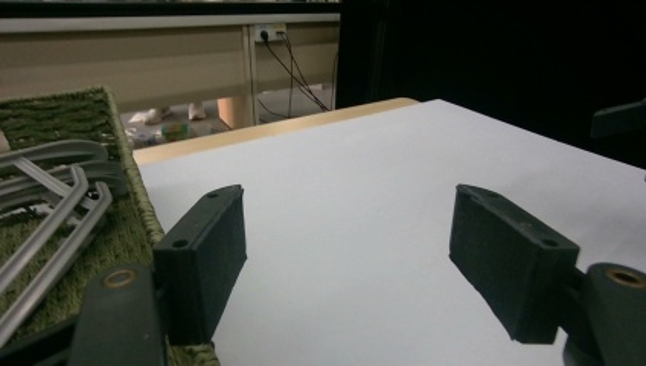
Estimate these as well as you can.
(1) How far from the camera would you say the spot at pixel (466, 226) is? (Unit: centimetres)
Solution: 9.6
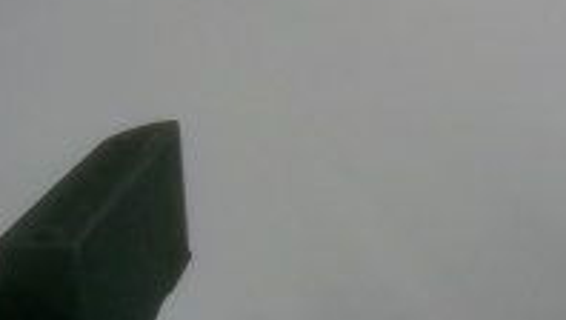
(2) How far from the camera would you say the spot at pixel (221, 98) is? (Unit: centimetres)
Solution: 26.6
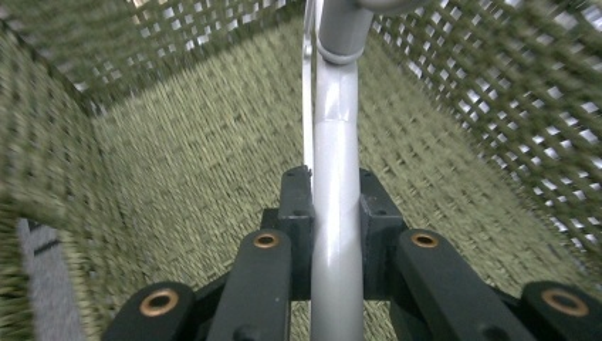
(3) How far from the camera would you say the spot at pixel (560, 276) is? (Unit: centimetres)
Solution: 19.2
